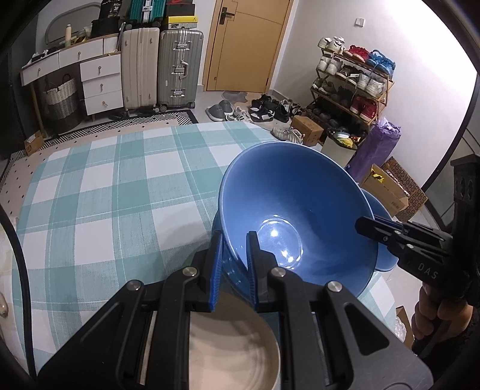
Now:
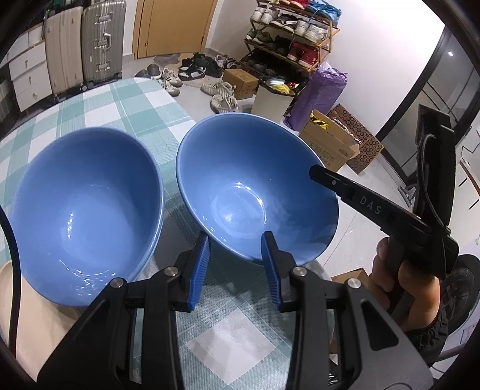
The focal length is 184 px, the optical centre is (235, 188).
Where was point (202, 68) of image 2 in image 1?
[271, 111]
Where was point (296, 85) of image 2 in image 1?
[358, 138]
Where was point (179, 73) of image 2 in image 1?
[250, 113]
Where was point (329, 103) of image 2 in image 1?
[384, 156]
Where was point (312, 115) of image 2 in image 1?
[372, 170]
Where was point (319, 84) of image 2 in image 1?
[378, 138]
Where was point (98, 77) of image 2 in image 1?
[172, 102]
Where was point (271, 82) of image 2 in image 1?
[339, 136]
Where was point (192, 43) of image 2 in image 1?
[257, 83]
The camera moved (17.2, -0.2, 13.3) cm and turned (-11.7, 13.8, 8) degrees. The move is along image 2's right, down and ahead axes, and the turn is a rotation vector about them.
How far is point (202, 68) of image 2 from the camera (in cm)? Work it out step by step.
In image 1: (271, 111)
Lens distortion: too large to triangulate
Depth by eye ≈ 169.6 cm
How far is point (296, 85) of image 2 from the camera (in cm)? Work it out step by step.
In image 1: (358, 138)
Lens distortion: too large to triangulate
Depth by eye ≈ 128.0 cm
